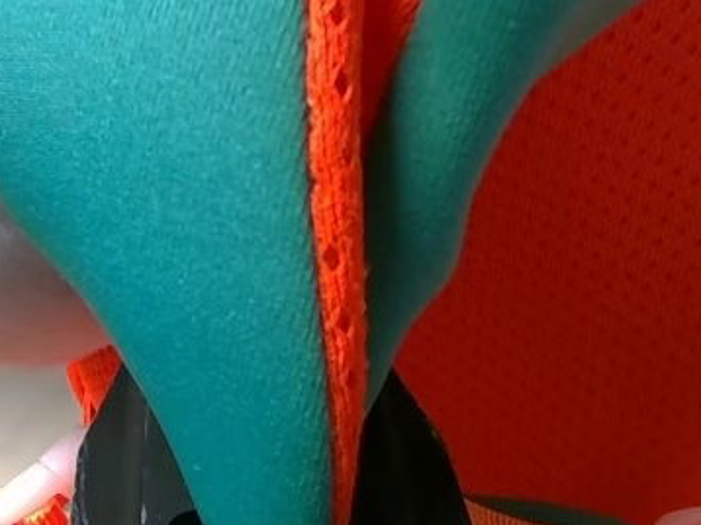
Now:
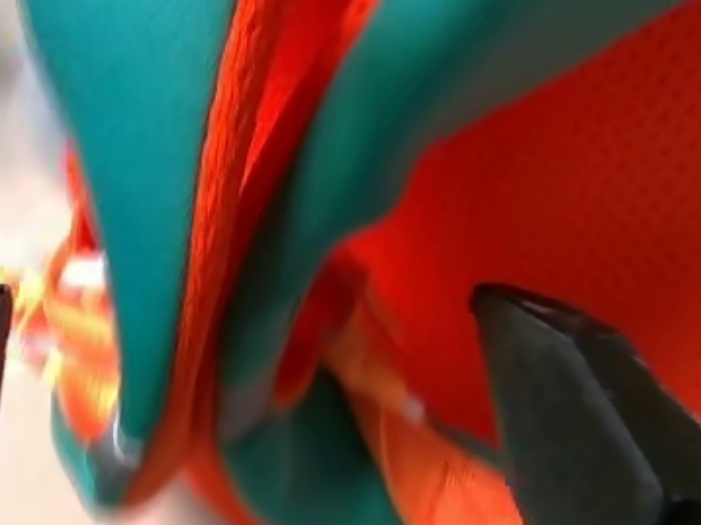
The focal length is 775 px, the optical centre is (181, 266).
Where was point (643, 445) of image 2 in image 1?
on the gripper
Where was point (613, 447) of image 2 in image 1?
on the gripper
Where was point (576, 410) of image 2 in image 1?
on the gripper
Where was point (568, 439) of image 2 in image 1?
on the gripper
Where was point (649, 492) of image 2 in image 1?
on the gripper
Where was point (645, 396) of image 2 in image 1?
on the gripper
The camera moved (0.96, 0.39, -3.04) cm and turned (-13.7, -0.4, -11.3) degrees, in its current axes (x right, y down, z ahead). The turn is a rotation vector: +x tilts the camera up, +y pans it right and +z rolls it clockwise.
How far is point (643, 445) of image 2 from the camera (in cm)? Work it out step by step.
In image 1: it moves with the camera, so can't triangulate
Estimated depth ≈ 8.2 cm
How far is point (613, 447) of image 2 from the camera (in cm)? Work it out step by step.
In image 1: it moves with the camera, so can't triangulate
Estimated depth ≈ 8.6 cm
